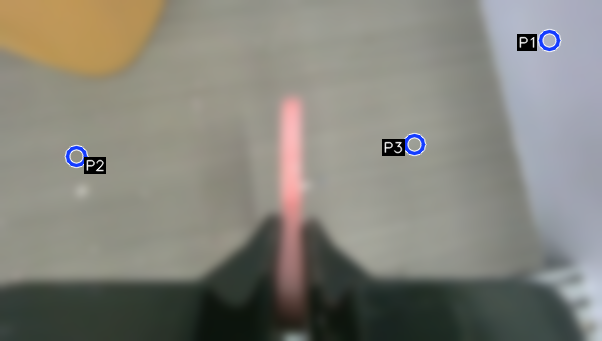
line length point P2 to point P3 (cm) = 38
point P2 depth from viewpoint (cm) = 38
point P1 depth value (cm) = 41
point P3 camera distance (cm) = 43
